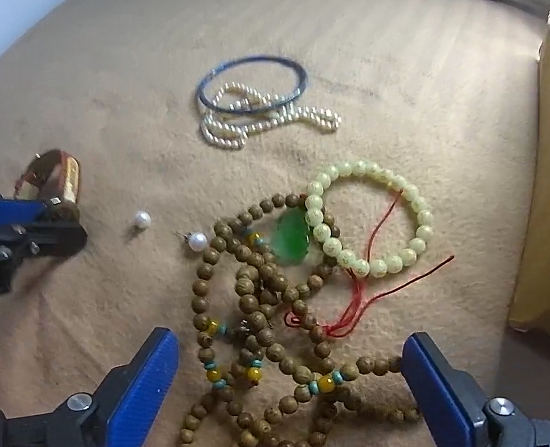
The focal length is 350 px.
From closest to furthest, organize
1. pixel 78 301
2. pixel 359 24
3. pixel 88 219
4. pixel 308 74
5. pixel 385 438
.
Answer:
1. pixel 385 438
2. pixel 78 301
3. pixel 88 219
4. pixel 308 74
5. pixel 359 24

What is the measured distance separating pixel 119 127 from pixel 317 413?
0.682 ft

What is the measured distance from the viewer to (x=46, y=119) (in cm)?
24.1

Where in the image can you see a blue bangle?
[304, 77]

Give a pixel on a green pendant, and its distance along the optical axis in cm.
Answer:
(293, 236), 16.0 cm

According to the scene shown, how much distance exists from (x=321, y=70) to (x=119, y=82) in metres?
0.156

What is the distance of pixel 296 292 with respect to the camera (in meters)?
0.139

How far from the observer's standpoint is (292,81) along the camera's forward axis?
0.214 m

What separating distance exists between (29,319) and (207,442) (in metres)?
0.124

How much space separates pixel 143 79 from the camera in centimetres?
24.0

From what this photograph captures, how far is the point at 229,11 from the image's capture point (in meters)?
0.276

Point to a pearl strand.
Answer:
(226, 131)

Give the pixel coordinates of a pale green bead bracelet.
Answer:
[370,216]

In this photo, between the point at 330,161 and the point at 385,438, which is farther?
the point at 330,161

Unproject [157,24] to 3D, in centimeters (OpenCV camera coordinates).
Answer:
(-11.4, -19.1, 28.4)

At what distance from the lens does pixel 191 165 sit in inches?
7.46

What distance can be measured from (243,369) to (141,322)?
0.056m

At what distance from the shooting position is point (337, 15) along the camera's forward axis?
25.4 cm

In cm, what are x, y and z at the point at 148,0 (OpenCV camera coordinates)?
(-14.6, -25.5, 32.2)

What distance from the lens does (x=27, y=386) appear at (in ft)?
0.461

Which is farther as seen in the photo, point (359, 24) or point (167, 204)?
point (359, 24)
